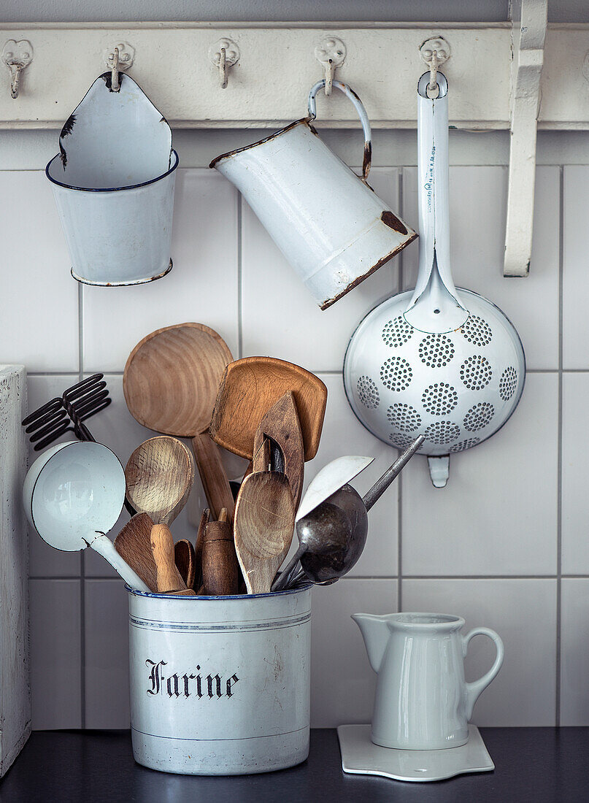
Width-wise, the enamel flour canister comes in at 17.8 cm.
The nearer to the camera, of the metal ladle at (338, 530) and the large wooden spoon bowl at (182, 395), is the metal ladle.
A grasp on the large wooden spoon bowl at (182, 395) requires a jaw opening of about 11.3 cm.
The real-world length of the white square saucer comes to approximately 13.7 cm.
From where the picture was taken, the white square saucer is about 111.1 cm away.
